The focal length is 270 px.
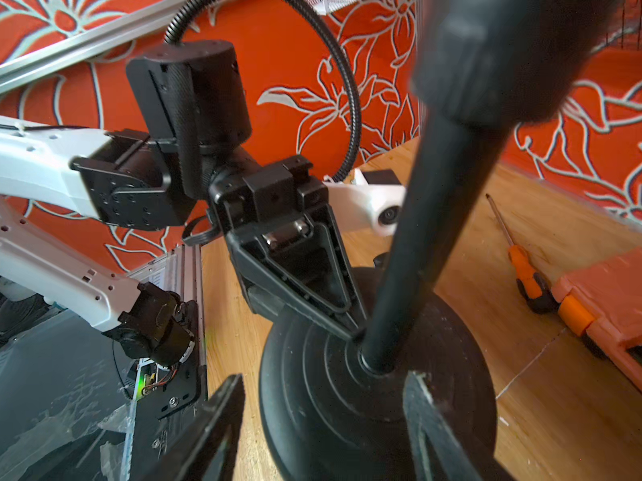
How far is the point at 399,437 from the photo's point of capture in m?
0.111

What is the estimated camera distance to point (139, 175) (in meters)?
0.212

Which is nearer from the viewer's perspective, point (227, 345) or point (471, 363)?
point (471, 363)

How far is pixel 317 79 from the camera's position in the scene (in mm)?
643

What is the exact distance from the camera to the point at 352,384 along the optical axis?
0.123 metres

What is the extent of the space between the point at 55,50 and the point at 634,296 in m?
0.885

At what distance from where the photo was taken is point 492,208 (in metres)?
0.522

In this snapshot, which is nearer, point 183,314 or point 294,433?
point 294,433

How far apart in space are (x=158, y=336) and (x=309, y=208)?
1.244 feet

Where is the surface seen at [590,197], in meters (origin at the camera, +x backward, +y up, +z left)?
(-0.485, 0.074, -0.498)

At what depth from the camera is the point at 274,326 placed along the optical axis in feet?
0.482

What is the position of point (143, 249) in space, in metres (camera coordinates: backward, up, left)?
(-0.714, -0.020, 0.463)

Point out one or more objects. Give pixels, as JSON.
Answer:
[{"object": "upright pole", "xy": [420, 233]}]

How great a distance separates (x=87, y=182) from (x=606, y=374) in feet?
1.842

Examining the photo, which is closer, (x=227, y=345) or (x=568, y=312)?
(x=568, y=312)

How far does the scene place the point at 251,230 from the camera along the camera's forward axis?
0.160 metres

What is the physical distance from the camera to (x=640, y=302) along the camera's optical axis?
0.302m

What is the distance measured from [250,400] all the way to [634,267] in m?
0.478
